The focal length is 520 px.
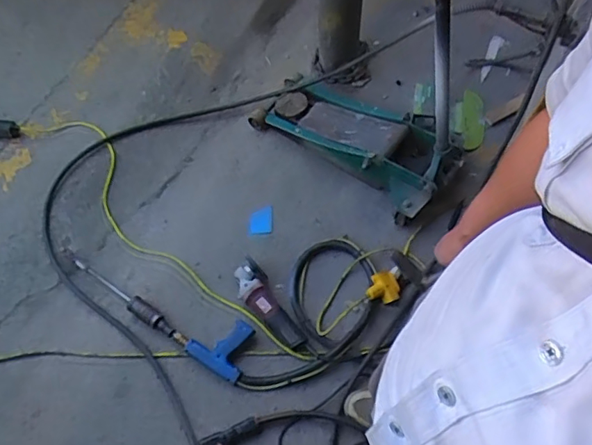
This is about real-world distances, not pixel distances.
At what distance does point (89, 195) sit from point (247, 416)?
2.771 ft

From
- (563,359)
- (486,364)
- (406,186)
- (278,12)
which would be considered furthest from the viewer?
(278,12)

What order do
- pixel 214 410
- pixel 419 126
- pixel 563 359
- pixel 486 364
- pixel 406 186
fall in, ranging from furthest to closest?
1. pixel 419 126
2. pixel 406 186
3. pixel 214 410
4. pixel 486 364
5. pixel 563 359

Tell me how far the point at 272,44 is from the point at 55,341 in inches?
49.22

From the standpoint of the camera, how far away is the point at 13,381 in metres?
1.359

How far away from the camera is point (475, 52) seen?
1836 millimetres

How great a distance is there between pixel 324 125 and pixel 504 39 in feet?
2.528

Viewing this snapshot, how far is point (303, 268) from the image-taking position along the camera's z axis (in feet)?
4.749

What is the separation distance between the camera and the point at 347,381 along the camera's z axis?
4.225 ft

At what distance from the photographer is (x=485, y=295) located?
0.340m

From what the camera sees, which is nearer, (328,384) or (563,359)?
(563,359)

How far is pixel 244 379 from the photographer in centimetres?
130.8

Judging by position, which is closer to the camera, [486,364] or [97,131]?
[486,364]

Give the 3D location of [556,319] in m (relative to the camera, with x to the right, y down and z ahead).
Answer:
(0.140, 0.052, 0.280)

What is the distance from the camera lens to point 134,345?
4.478ft

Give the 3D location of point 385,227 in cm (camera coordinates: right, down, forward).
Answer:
(26.2, 1.3, 151.5)

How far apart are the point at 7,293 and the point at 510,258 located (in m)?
1.487

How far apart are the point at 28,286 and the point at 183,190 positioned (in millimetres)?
517

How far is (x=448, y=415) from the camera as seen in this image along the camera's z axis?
1.088ft

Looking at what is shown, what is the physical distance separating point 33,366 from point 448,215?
121.2 centimetres

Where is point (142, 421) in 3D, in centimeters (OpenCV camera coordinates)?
(-37.9, 49.2, 128.6)

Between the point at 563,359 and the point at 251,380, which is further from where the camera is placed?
the point at 251,380

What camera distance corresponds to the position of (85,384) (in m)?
1.326
